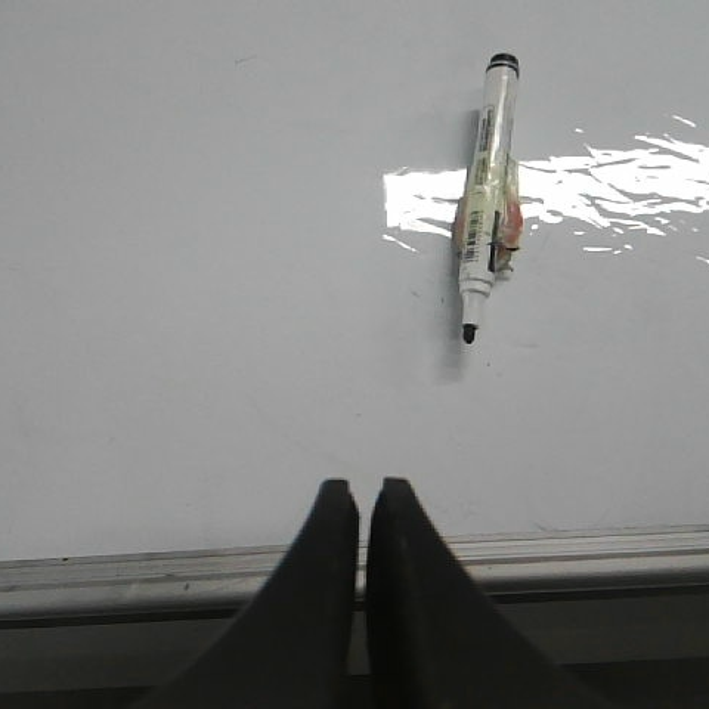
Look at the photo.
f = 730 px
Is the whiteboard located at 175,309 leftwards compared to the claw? Yes.
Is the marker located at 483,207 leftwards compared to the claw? No.
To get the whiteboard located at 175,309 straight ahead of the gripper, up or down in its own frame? down
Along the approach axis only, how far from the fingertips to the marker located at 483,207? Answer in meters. 0.201
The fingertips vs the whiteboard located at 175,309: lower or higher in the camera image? Lower.
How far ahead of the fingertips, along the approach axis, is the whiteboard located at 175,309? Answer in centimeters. 20.0
